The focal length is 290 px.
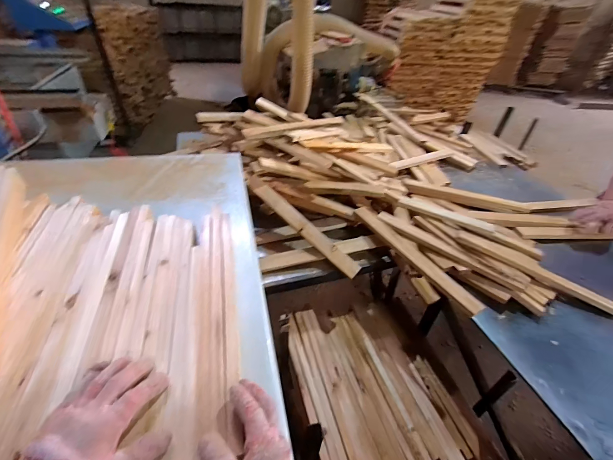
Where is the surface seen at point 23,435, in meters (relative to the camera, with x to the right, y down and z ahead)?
(-0.321, 0.233, 0.334)

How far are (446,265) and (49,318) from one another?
0.940 meters

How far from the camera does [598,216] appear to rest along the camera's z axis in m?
1.103

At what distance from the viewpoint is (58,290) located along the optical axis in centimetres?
47.4

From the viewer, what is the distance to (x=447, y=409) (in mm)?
827

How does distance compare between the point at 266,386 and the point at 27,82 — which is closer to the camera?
the point at 266,386

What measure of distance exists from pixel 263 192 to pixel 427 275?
0.579m

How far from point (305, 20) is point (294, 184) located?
1112 mm

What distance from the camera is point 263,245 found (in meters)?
0.996

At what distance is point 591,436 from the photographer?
0.614 m

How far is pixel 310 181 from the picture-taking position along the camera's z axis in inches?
44.38

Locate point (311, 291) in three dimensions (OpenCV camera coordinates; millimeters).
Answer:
(31, 350, 1673)

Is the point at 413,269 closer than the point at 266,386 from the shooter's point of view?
No

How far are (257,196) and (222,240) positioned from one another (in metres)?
0.441

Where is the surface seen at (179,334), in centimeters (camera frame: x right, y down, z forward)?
(-18.9, 15.5, 43.5)

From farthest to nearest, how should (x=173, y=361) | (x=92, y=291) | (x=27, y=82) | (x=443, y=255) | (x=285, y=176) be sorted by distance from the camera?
(x=27, y=82) > (x=285, y=176) > (x=443, y=255) > (x=92, y=291) > (x=173, y=361)

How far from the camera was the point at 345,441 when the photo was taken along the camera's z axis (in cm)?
67.8

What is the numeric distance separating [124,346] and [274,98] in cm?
202.8

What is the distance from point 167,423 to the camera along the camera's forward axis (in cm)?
34.7

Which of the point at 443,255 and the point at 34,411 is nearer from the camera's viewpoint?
the point at 34,411

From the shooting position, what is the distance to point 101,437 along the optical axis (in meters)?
0.299

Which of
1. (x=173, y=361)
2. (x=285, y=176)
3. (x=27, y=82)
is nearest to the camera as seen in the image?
(x=173, y=361)

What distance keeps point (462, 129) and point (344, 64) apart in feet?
2.964
